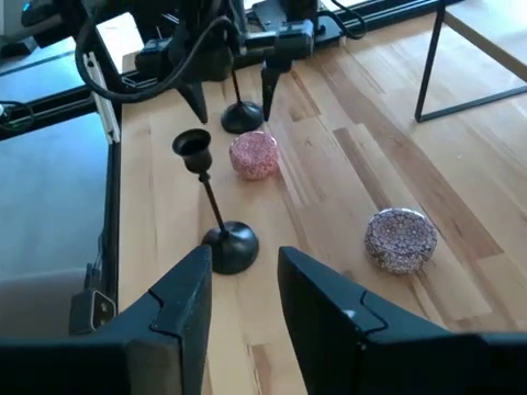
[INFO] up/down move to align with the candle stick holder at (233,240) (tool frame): down by 13.0 centimeters
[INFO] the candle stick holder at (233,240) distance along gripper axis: 26.0 centimeters
